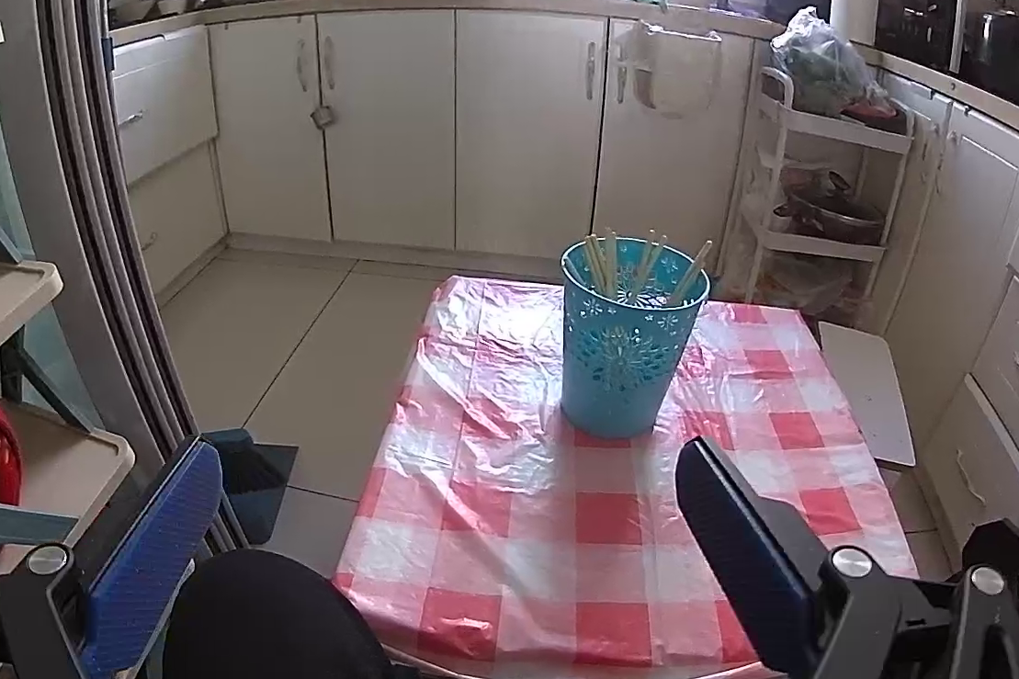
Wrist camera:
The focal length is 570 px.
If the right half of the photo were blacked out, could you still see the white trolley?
no

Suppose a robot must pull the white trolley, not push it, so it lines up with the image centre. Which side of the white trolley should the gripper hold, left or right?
left

